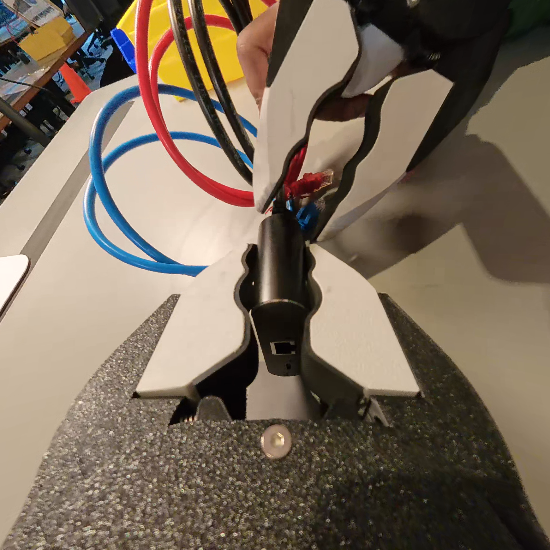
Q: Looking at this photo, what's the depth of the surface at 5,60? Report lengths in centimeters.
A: About 339.0 centimeters
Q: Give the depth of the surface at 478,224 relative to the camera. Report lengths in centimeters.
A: About 16.2 centimeters
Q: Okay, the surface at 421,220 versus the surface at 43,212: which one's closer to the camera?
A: The surface at 421,220
